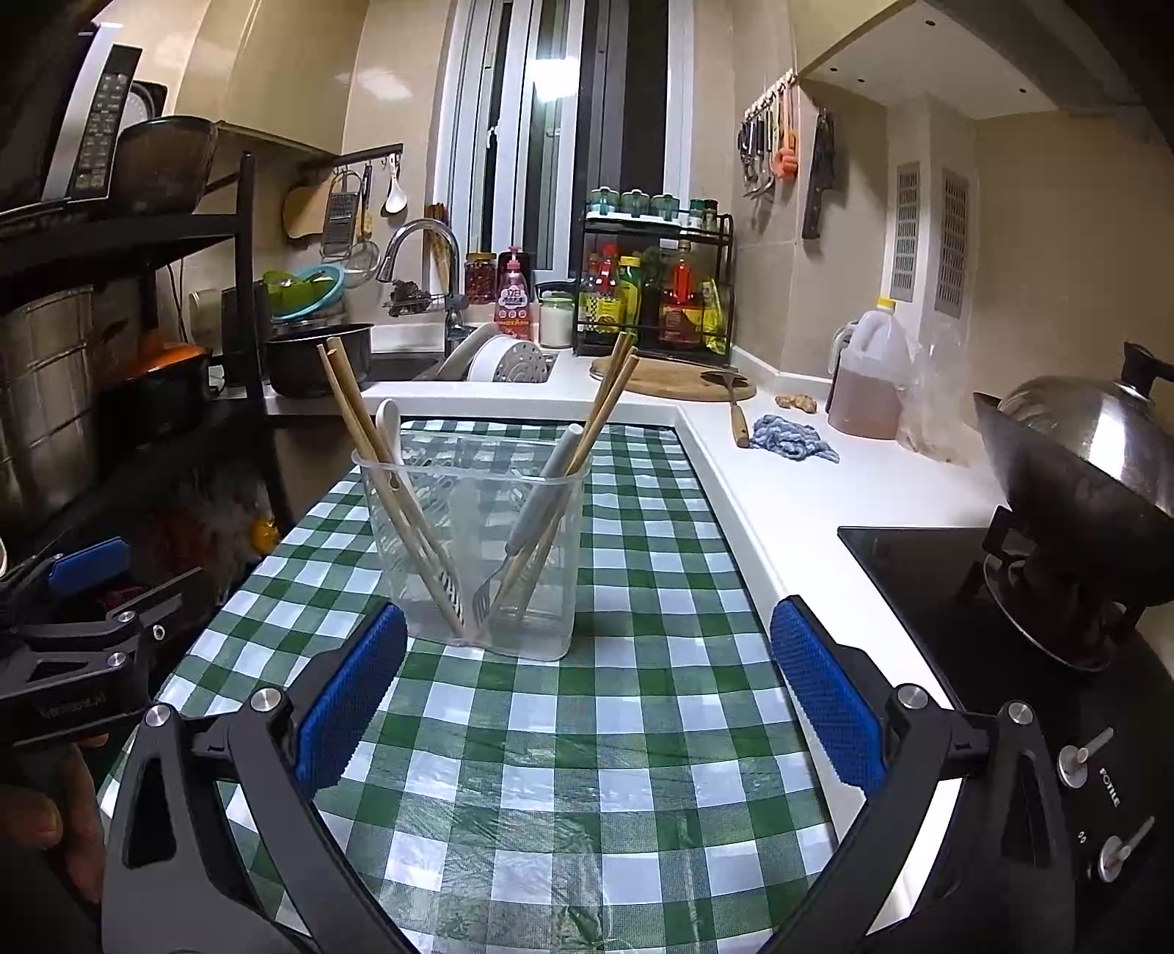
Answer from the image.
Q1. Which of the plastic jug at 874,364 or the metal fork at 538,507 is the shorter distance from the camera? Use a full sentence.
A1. Out of the plastic jug at 874,364 and the metal fork at 538,507, closest to the camera is the metal fork.

